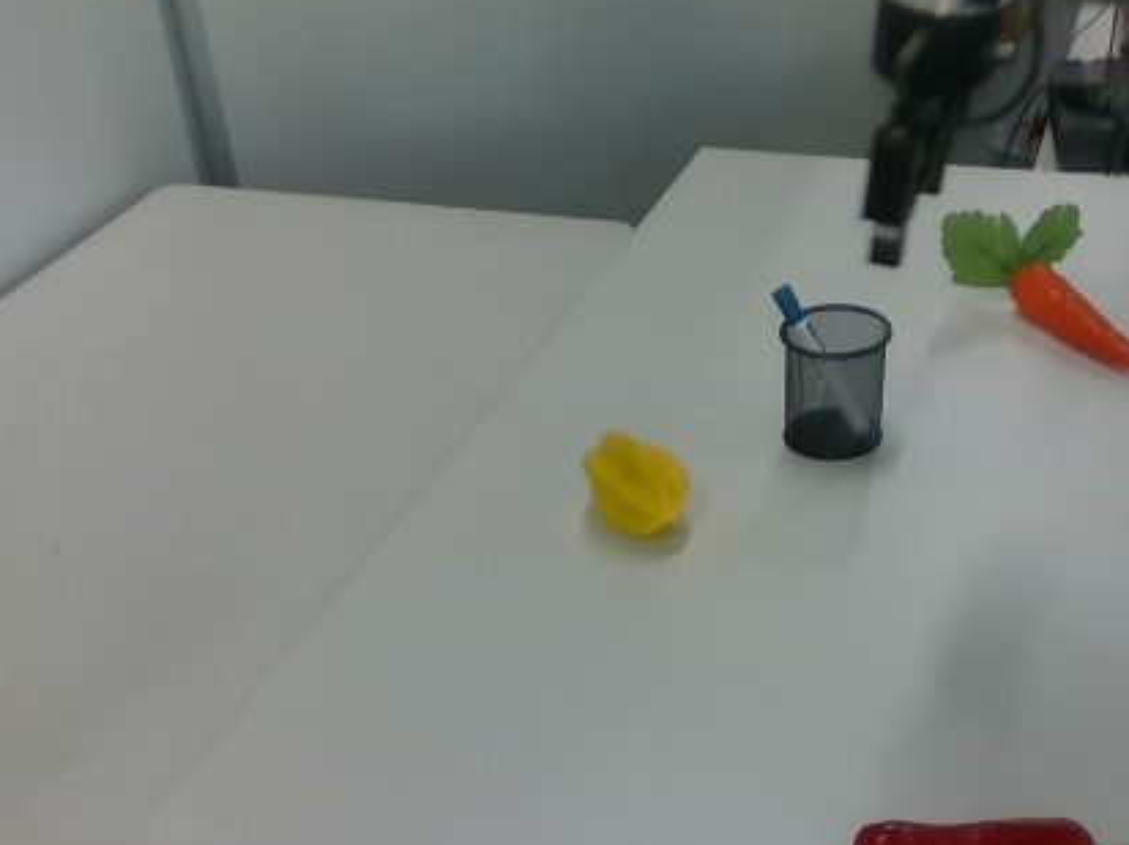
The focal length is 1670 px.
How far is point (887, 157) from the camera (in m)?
0.995
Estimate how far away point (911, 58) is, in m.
0.981
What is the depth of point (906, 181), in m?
0.999
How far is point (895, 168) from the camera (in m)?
1.004
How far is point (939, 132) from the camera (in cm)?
102.2
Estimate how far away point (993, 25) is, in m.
0.970
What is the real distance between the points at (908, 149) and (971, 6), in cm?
8.6
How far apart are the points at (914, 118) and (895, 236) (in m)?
0.074
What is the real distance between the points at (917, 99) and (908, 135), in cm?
2.7
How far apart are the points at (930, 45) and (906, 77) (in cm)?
2.6
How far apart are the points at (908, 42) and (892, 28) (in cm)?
1.4
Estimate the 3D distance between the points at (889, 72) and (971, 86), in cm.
4.9
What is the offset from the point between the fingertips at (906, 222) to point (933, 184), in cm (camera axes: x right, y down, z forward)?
2.2, -3.1, 2.2
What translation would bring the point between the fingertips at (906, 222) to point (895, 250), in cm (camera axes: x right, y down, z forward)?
-1.5, 2.7, -4.4
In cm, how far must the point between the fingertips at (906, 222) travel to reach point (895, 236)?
6.3
